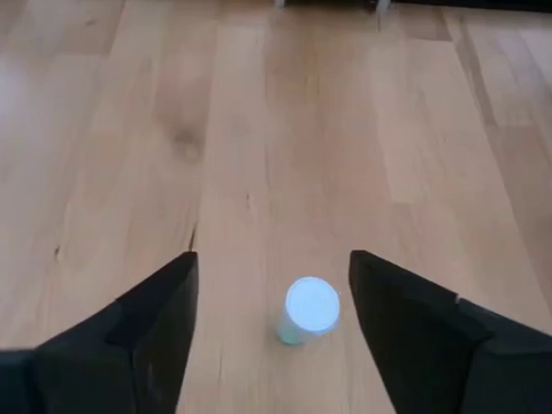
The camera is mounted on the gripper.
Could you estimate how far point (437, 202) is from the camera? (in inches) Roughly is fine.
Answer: Around 11 in.
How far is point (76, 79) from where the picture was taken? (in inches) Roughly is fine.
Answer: Around 12 in.
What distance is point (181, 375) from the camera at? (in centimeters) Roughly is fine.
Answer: Around 8 cm.
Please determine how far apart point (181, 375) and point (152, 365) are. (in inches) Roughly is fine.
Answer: Around 1 in.
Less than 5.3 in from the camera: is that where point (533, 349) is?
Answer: Yep.
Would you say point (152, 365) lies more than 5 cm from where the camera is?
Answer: Yep.
